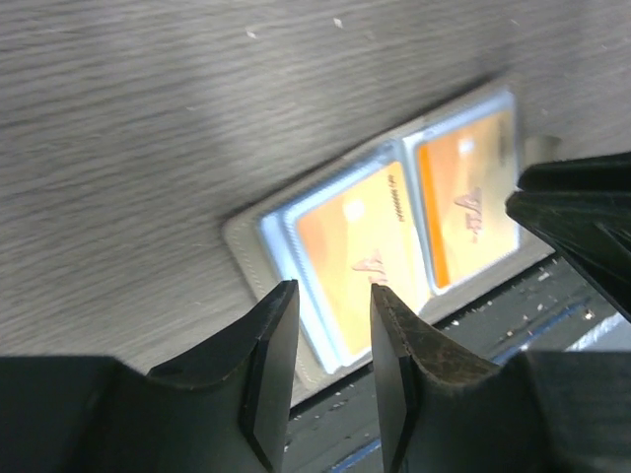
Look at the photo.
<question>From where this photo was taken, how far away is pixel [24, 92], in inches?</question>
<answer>roughly 4.8 in</answer>
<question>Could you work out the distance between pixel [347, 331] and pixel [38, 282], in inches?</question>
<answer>roughly 4.9 in</answer>
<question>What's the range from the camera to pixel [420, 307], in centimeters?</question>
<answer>roughly 23.0 cm</answer>
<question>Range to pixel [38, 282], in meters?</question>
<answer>roughly 0.142 m</answer>
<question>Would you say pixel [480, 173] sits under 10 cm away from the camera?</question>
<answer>no</answer>
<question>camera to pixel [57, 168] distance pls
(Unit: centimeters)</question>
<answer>roughly 13.3 cm</answer>
